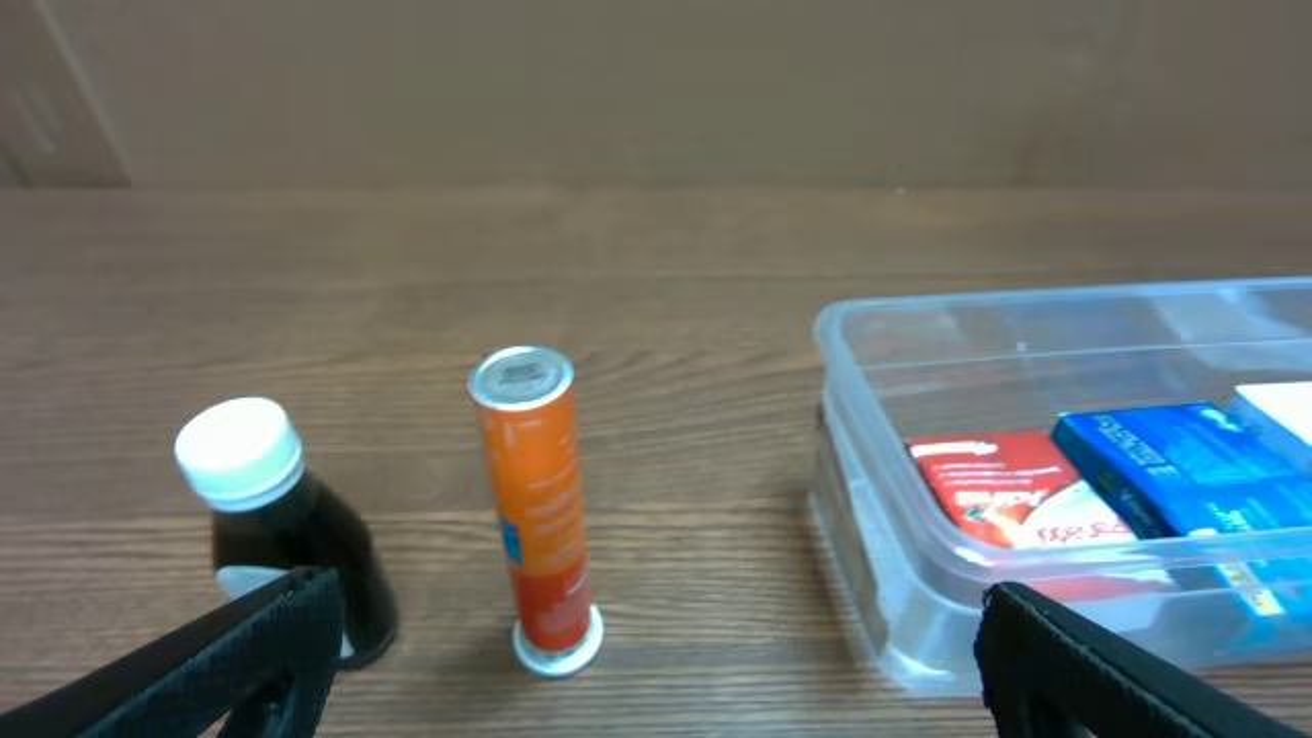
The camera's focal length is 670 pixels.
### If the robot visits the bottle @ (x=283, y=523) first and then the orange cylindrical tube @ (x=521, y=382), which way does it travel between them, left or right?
Right

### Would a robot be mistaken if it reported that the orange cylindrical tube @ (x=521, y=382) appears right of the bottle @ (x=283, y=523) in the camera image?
No

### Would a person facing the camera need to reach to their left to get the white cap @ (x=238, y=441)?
No

